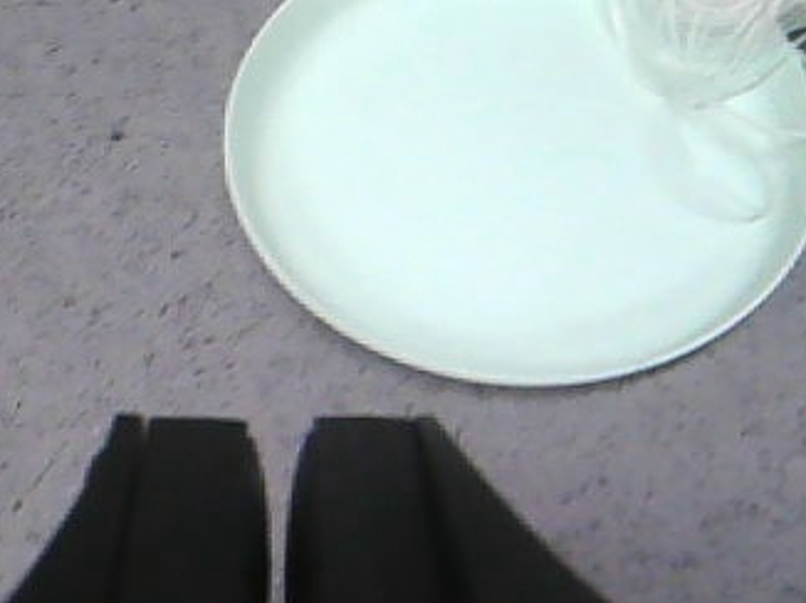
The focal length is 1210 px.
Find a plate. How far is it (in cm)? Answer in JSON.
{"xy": [463, 174], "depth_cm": 39.5}
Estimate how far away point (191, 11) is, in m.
0.452
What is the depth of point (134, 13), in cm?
45.5
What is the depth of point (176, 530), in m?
0.094
